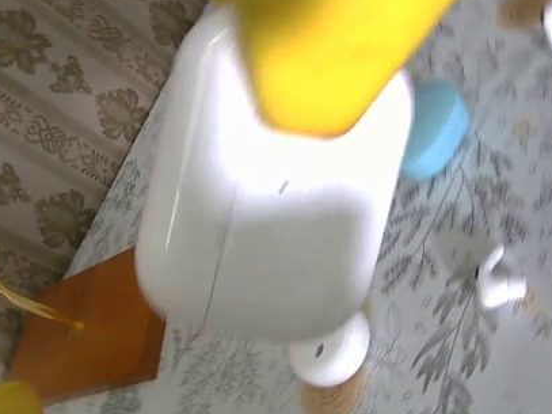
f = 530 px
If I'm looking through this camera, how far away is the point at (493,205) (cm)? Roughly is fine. 27 centimetres.
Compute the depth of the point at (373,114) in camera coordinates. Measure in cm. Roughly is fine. 9 centimetres.
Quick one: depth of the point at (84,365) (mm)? 429 millimetres.
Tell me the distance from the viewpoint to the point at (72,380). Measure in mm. 432 millimetres.
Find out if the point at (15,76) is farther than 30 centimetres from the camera Yes.
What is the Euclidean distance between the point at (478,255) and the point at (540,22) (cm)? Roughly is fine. 15 centimetres.
